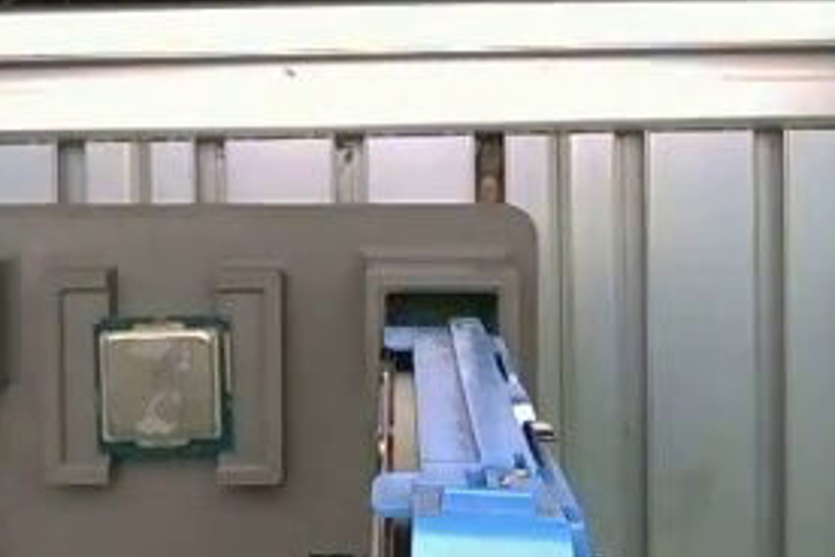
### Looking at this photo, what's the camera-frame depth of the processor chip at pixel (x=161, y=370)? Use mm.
Around 323 millimetres.

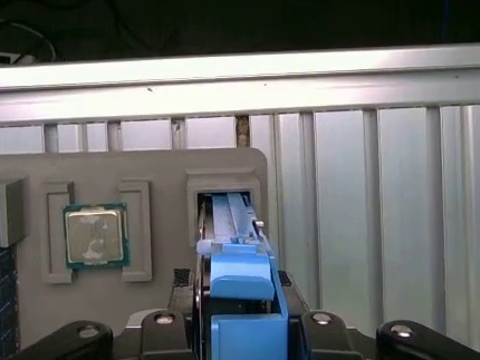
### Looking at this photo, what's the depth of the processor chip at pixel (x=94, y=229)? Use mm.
Around 256 millimetres.

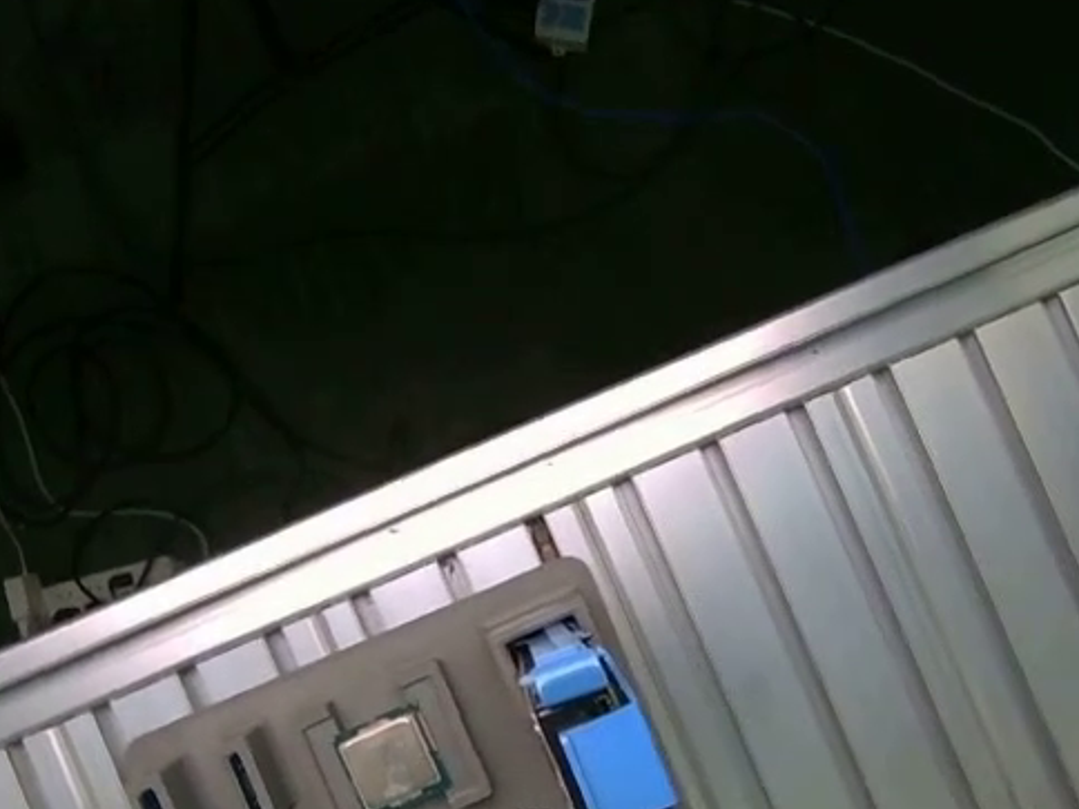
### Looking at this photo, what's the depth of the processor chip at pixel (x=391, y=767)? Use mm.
Around 347 millimetres.

